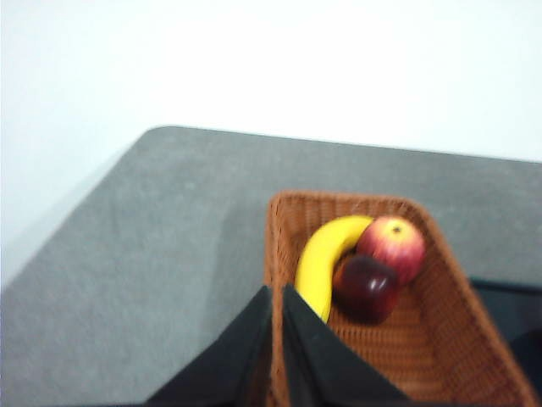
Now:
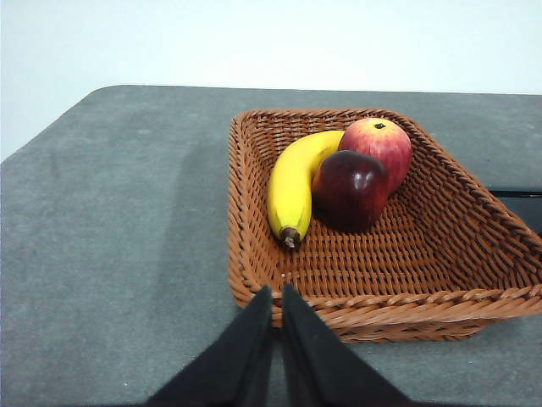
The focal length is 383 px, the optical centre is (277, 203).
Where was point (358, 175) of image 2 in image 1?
[374, 281]
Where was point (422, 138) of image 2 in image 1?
[434, 240]
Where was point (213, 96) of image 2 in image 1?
[252, 145]
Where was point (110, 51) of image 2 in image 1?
[164, 97]
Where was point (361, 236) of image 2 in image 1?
[371, 329]
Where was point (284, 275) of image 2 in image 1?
hidden
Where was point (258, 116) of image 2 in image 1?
[292, 197]
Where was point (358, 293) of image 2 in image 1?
hidden
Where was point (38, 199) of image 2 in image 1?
[102, 258]
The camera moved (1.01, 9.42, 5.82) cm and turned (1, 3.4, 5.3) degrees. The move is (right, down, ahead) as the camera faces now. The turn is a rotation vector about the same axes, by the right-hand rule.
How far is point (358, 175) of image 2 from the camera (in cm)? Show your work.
In image 1: (374, 281)
Lens distortion: small
Without the rotation = (374, 281) rotated by (-1, -3.4, -5.3) degrees = (357, 279)
Parallax in y = 279 - 175 = 104 px
Pixels from centre = 279 - 203 = 76 px
Depth = (focal length × move down - pixels from centre × move ahead) / parallax = (383 × 9.42 - 76 × 5.82) / 104 = (3607.86 - 442.32) / 104 = 3165.54 / 104 = 30.4 cm
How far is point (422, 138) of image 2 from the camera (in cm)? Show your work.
In image 1: (434, 240)
Lens distortion: small
Without the rotation = (434, 240) rotated by (-1, -3.4, -5.3) degrees = (411, 233)
Parallax in y = 233 - 138 = 95 px
Pixels from centre = 233 - 203 = 30 px
Depth = (focal length × move down - pixels from centre × move ahead) / parallax = (383 × 9.42 - 30 × 5.82) / 95 = (3607.86 - 174.6) / 95 = 3433.26 / 95 = 36.1 cm
